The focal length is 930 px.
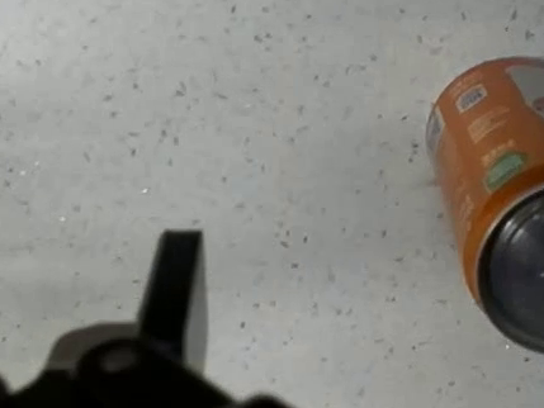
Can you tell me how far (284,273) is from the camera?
367 millimetres

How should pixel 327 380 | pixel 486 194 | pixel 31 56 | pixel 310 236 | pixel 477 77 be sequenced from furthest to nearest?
pixel 327 380
pixel 310 236
pixel 31 56
pixel 477 77
pixel 486 194

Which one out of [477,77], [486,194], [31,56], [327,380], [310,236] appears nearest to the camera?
[486,194]

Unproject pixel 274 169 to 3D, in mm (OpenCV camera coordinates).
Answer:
(1, -13, 349)

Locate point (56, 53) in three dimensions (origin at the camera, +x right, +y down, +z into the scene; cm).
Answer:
(-7.7, -5.4, 33.3)

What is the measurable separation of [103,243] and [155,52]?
0.08m

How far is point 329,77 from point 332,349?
11.4 centimetres

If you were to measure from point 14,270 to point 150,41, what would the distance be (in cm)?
11.0

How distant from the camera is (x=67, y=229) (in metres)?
0.36

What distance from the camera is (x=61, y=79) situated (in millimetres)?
337

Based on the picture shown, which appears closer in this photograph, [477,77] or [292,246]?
[477,77]

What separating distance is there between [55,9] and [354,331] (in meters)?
0.17

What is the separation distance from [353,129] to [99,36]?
98 millimetres

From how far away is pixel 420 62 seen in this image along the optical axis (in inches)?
13.03

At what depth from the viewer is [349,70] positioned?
333mm

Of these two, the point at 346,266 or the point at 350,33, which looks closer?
the point at 350,33

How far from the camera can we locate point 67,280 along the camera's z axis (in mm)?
371

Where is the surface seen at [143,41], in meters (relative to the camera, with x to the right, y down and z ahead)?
(-0.046, -0.058, 0.330)

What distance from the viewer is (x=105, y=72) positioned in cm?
33.6

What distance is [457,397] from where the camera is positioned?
0.39m

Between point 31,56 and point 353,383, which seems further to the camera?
point 353,383

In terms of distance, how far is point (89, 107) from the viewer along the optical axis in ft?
1.12

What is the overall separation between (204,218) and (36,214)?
2.56 inches
